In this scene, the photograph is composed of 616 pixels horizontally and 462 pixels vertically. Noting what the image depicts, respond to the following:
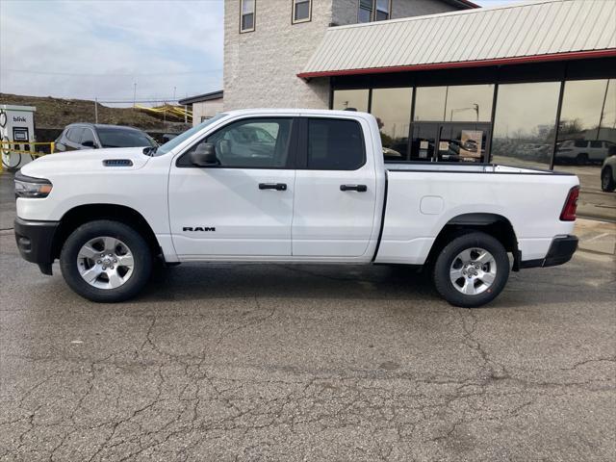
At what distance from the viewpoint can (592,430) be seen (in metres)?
3.15

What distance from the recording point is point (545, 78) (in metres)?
11.5

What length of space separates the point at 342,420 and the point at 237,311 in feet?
6.87

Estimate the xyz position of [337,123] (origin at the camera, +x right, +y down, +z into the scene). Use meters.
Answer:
(0.30, -1.09, 5.17)

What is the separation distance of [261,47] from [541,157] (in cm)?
1022

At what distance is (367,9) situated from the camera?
55.7 feet

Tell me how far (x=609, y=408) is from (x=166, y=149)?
4344 millimetres

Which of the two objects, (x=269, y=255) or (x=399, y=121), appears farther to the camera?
(x=399, y=121)

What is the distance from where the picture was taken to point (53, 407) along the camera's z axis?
319cm

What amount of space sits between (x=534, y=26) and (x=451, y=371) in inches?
398

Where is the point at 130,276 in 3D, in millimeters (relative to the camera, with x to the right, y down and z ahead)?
(-1743, 449, 4996)

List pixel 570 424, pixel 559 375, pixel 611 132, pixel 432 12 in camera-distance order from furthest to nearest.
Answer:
pixel 432 12, pixel 611 132, pixel 559 375, pixel 570 424

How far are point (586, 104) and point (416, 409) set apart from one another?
10151mm

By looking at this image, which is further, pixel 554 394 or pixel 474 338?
pixel 474 338

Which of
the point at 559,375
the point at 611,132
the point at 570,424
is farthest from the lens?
the point at 611,132

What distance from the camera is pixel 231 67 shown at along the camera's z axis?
18.8 metres

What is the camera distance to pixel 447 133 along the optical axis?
43.9ft

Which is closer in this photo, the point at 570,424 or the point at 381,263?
the point at 570,424

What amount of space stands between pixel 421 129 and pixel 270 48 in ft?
21.5

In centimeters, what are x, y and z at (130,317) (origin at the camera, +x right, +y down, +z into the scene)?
(-166, 80, 475)

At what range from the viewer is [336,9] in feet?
51.3

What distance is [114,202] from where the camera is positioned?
4.81 meters

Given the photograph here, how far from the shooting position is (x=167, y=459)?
8.93 feet
